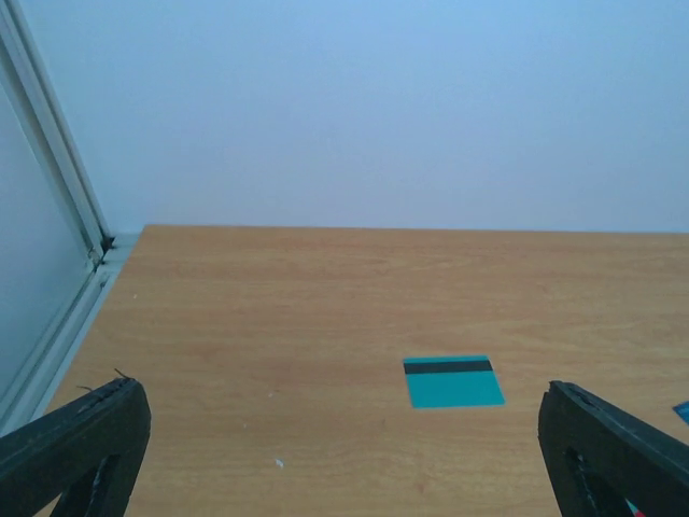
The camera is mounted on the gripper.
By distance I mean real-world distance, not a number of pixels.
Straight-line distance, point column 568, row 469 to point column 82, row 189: 21.9 inches.
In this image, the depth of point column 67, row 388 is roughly 14.4 inches.
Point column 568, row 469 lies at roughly 3.3 inches from the camera.
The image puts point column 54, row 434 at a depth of 2.6 inches.
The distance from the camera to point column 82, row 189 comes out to 19.5 inches.
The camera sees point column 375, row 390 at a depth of 14.9 inches.
